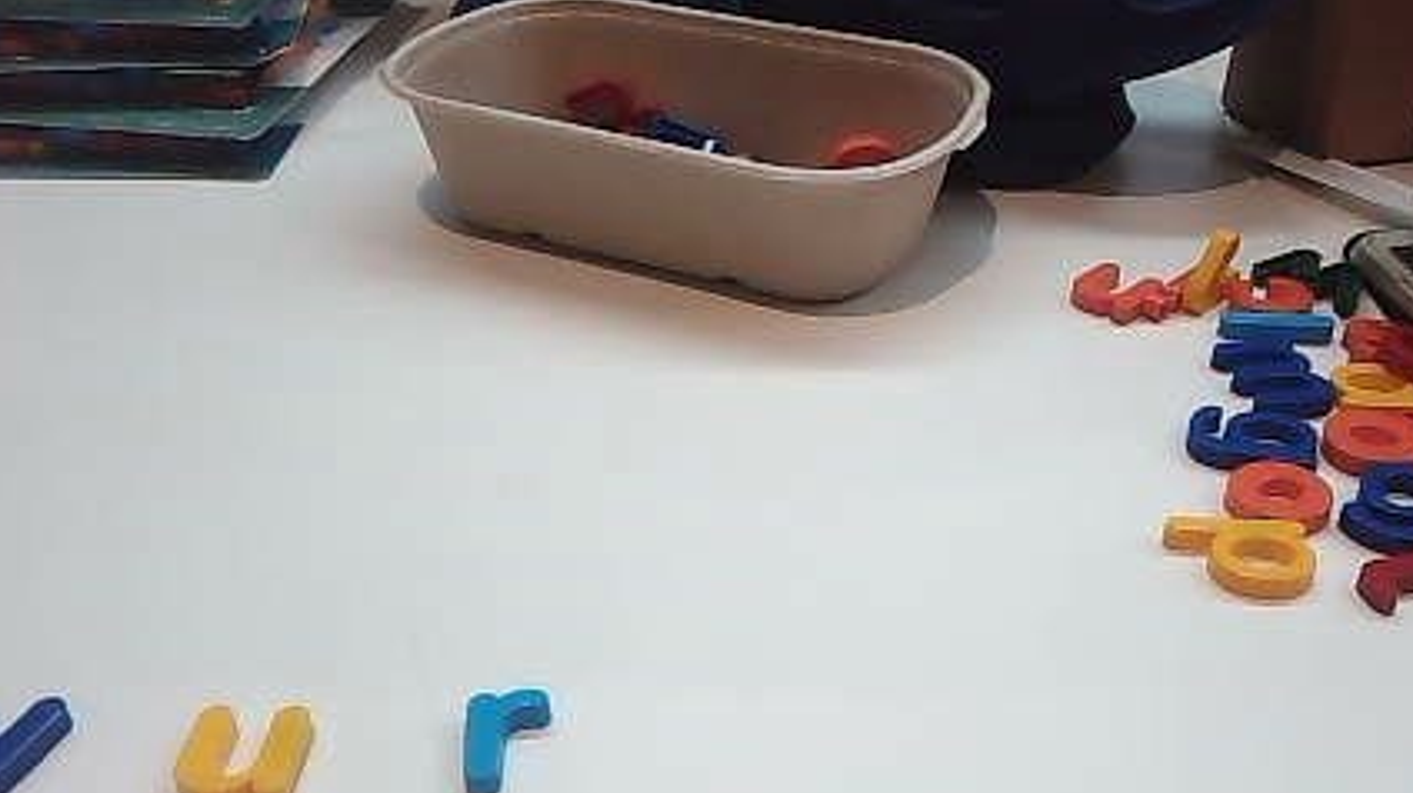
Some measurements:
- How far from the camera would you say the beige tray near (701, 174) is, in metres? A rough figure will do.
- About 0.43 m.
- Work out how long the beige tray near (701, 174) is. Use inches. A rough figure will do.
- About 7 in.
